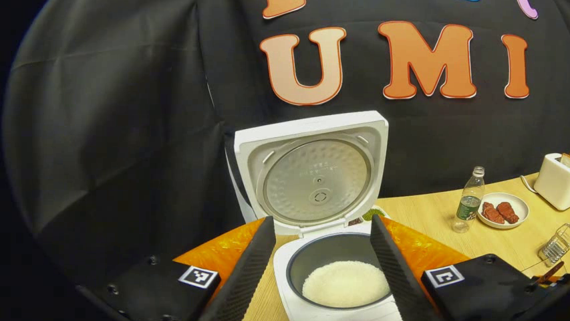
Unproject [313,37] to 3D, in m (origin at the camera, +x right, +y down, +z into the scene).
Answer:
(0.083, -0.484, 0.624)

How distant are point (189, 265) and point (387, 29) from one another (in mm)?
776

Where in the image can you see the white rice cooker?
[334,318]

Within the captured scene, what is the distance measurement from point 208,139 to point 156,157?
11.36 inches

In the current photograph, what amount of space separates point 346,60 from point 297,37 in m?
0.214

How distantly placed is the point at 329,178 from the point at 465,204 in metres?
0.347

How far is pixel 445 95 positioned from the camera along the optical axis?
0.533m

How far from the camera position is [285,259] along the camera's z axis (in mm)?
362

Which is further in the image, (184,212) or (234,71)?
(234,71)

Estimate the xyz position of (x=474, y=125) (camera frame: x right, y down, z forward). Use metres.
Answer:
(0.666, -0.119, 0.530)

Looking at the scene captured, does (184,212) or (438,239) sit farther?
(184,212)

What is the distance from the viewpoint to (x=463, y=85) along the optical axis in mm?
491

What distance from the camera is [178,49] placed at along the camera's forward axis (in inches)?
26.92

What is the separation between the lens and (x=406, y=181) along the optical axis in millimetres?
709

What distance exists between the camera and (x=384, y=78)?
589 mm

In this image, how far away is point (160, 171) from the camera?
650 millimetres

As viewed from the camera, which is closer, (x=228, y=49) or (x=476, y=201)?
(x=476, y=201)

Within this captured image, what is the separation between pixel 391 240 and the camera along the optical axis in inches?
4.18
